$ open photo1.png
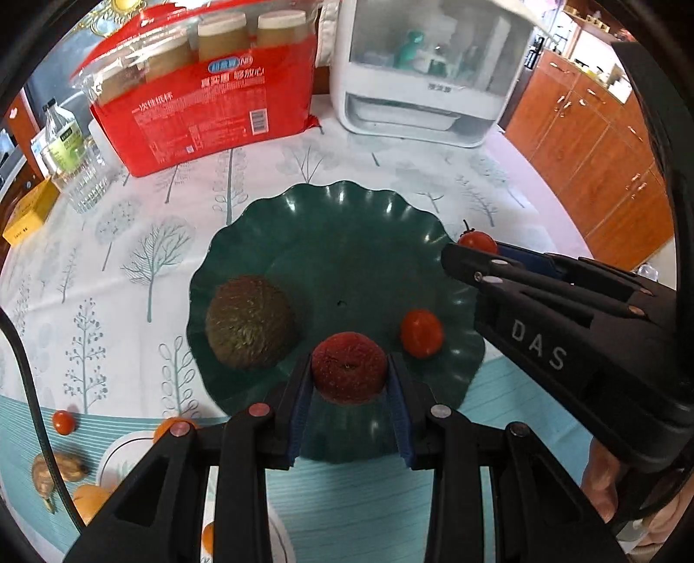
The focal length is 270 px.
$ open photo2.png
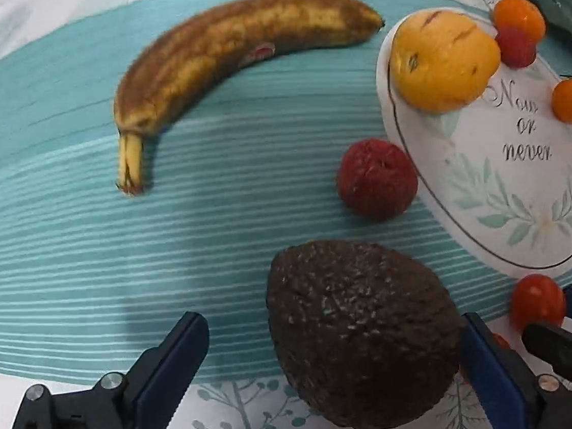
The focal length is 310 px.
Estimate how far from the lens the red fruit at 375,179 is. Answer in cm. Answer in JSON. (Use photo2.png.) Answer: {"result_cm": 12}
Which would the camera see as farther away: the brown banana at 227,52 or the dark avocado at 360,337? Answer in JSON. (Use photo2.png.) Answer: {"result": "brown banana"}
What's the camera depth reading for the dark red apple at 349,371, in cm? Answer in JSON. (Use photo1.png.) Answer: {"result_cm": 10}
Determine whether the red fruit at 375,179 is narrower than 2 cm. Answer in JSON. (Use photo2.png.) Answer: {"result": false}
